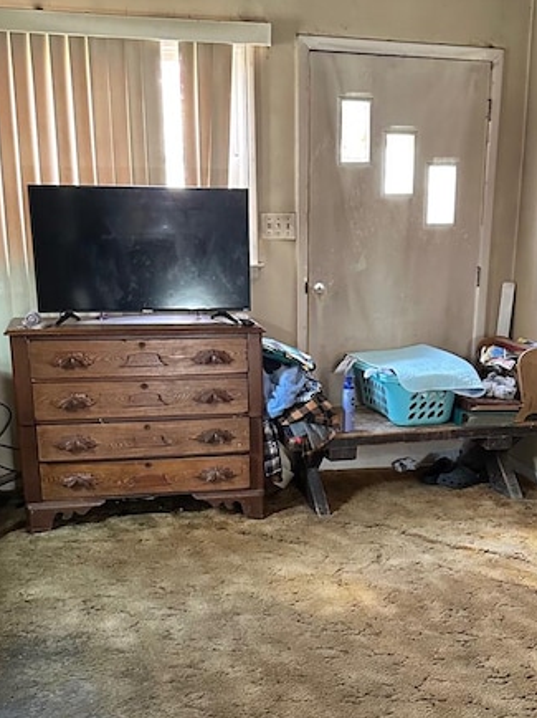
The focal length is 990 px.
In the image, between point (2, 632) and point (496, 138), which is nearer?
point (2, 632)

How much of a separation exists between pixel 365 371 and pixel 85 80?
1731 mm

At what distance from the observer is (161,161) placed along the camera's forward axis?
4492mm

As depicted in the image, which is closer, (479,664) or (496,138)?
(479,664)

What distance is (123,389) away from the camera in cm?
403

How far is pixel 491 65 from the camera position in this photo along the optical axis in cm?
480

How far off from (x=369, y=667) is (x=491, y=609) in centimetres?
61

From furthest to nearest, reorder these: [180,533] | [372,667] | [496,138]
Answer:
1. [496,138]
2. [180,533]
3. [372,667]

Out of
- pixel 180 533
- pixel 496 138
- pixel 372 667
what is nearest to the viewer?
pixel 372 667

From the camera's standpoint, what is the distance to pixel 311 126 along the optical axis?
15.3 ft

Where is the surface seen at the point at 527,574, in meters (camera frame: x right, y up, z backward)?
(0.97, -0.80, -3.56)

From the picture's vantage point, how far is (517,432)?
14.6 feet

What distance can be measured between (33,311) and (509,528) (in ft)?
7.46

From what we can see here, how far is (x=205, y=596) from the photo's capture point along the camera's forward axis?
340 cm

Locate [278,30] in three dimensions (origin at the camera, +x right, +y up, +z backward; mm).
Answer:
(52, 1422, -4565)

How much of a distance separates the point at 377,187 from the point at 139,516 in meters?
1.90

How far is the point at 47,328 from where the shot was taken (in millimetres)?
3989

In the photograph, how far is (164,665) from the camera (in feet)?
9.51

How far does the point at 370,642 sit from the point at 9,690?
109 cm

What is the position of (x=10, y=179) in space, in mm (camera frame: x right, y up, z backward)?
(-1084, 743, -4398)

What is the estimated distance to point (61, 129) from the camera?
173 inches

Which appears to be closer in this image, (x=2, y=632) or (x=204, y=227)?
(x=2, y=632)

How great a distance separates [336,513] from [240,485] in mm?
446
